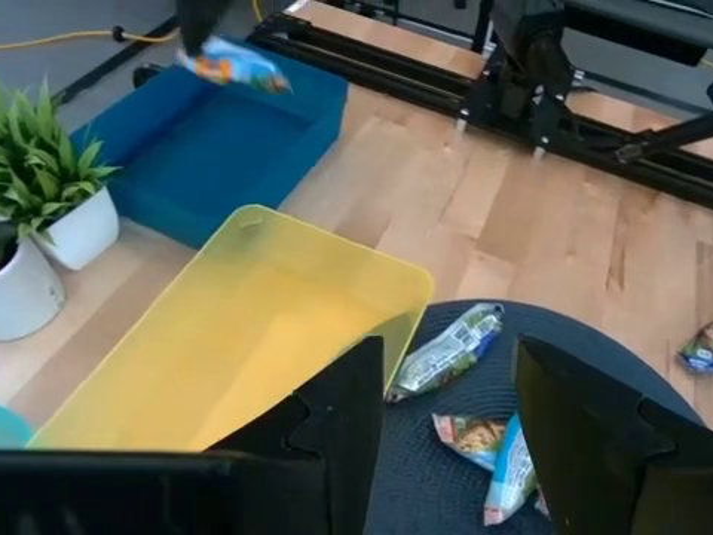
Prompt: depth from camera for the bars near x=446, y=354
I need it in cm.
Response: Its depth is about 40.2 centimeters.

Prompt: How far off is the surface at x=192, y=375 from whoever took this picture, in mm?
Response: Around 406 millimeters.

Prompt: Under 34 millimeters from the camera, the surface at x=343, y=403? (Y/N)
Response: N

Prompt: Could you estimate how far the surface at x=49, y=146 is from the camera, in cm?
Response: 38.5 centimeters, roughly.

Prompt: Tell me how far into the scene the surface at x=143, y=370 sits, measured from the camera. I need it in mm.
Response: Around 383 millimeters.

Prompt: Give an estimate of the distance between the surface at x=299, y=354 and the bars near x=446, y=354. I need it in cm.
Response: About 12.7 centimeters.

